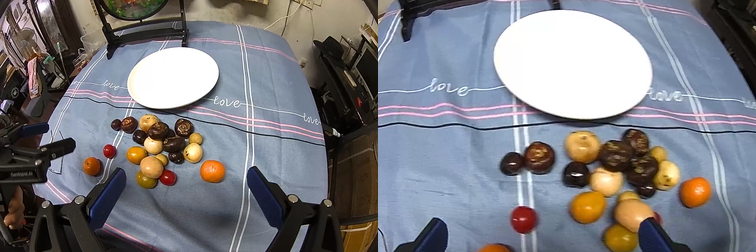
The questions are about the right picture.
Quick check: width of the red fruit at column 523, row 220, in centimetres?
3.1 cm
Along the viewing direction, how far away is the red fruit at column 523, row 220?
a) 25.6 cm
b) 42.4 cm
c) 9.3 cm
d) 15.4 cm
a)
